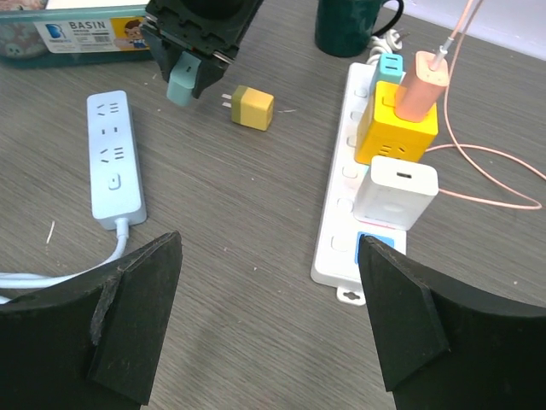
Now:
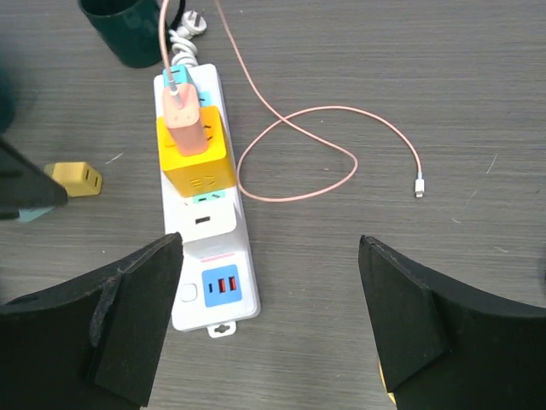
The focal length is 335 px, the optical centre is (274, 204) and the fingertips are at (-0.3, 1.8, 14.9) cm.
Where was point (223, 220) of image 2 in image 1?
[426, 183]
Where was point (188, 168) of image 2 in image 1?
[395, 130]
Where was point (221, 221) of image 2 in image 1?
[422, 183]
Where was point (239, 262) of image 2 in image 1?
[397, 239]
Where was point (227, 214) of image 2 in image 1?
[430, 179]
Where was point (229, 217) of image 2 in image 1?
[432, 182]
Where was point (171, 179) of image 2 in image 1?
[367, 135]
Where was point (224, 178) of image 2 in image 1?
[414, 157]
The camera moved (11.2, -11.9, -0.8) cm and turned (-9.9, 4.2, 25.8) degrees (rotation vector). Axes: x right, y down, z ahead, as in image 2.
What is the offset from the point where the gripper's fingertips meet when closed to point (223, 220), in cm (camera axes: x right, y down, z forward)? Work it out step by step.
Same point in image 1: (426, 183)
Lens distortion: small
Corrected for the turn = (426, 183) rotated by (9.9, -4.2, -25.8) degrees = (366, 67)
Shift in y = 67 − 220 = -153 px
Pixels from centre = 67 − 204 = -137 px
Depth = (focal length × move down − pixels from centre × move ahead) / shift = (335 × (-11.9) − (-137) × (-0.8)) / (-153) = (-3986.5 − 109.6) / (-153) = -4096.1 / (-153) = 26.8 cm
Right of the camera = (x − centre x) × depth / focal length = (223 − 274) × 26.8 / 335 = -4.1 cm
Down from the camera = (y − centre y) × depth / focal length = (220 − 204) × 26.8 / 335 = 1.3 cm
From the fingertips = (right, down, depth) − fingertips = (-4.1, 1.3, 26.8) − (-0.3, 1.8, 14.9) = (-3.8, -0.5, 11.9) cm
Is that point where the fingertips would close? no
